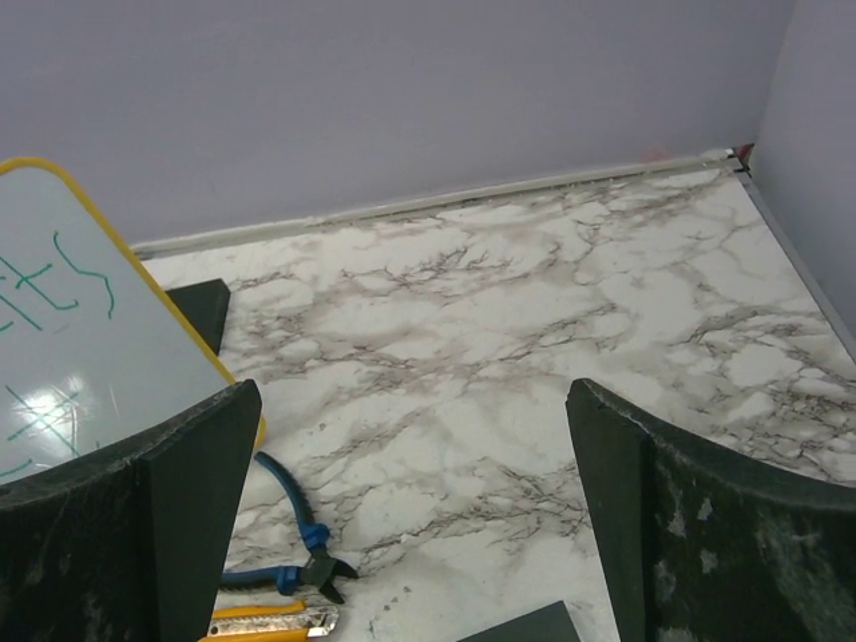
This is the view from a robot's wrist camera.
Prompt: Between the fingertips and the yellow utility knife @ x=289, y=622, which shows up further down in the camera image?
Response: The yellow utility knife @ x=289, y=622 is further down in the camera image.

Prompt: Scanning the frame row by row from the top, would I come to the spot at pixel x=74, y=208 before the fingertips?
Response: Yes.

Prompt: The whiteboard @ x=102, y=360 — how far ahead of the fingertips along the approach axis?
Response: About 15.1 centimeters, forward only.

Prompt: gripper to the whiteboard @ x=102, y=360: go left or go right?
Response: Confirmed: left.

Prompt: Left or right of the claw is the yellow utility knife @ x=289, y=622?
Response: My answer: left.

